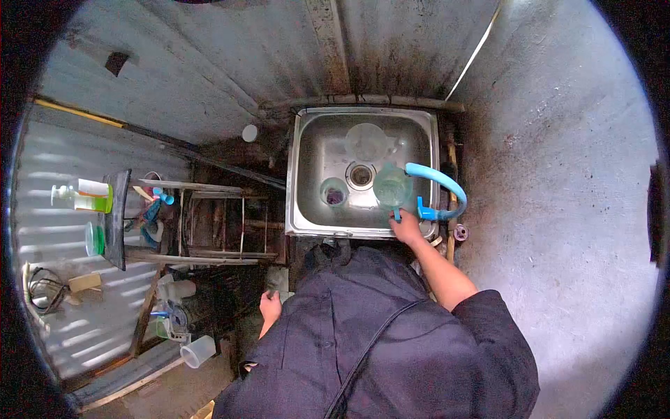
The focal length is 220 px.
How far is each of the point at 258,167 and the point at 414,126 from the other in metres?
0.904

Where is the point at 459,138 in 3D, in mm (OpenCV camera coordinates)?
(409, -249, 595)

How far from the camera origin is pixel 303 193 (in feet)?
2.656

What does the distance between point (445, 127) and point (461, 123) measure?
0.063 meters

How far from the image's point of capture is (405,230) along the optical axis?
0.550m

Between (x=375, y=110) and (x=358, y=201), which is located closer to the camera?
(x=375, y=110)

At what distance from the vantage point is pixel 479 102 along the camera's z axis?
453 mm

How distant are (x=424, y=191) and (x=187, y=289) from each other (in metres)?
1.111

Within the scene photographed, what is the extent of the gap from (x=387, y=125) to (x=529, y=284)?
645 mm

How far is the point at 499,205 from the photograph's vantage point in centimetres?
40.2

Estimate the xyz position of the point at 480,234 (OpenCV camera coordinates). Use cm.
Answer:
(39.9, 5.6, 49.5)

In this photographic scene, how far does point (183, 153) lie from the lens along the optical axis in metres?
1.092

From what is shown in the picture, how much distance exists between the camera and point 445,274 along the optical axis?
1.332ft

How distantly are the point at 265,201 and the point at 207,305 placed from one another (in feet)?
2.295

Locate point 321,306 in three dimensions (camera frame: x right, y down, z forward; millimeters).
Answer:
(-21, 131, 284)

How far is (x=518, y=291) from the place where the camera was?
28.6 centimetres

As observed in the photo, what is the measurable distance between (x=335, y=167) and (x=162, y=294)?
1075 mm

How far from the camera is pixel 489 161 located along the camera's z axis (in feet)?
1.455

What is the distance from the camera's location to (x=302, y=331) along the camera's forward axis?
0.809 ft
